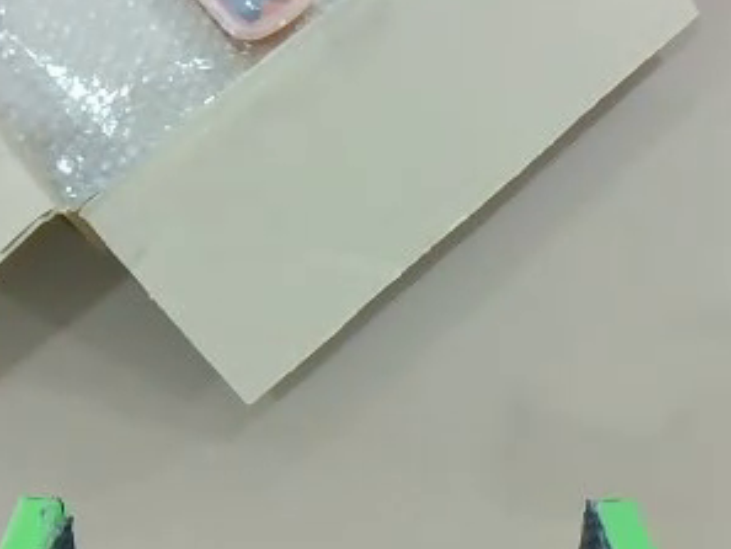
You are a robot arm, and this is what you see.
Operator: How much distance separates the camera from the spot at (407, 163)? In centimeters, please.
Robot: Around 42.7 centimeters.
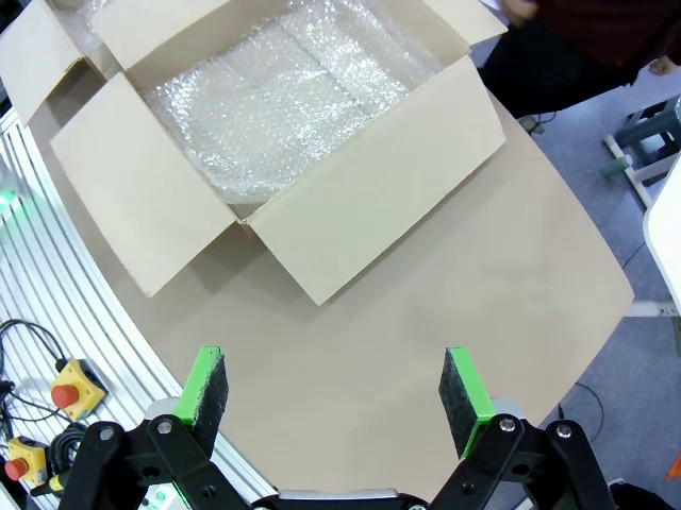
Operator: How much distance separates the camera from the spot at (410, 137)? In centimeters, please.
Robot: Around 42.2 centimeters.
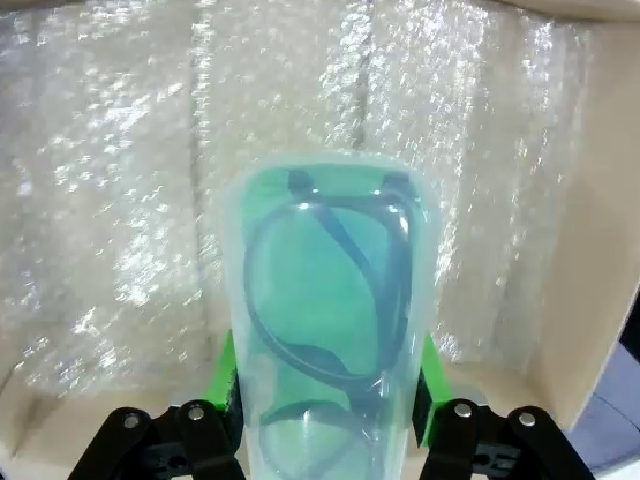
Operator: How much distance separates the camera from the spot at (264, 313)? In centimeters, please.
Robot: Around 11.5 centimeters.
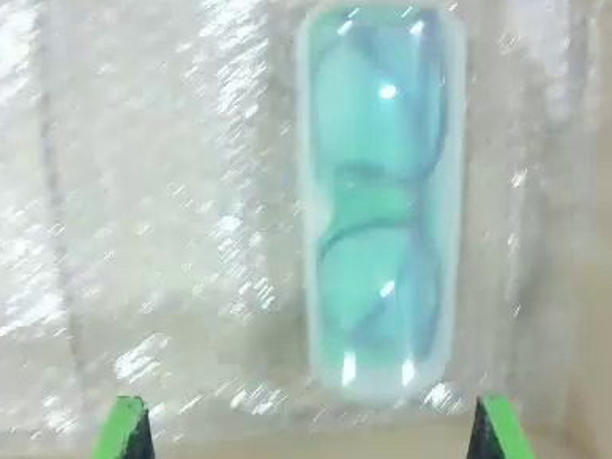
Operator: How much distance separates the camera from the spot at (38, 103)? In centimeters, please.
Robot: Around 20.3 centimeters.
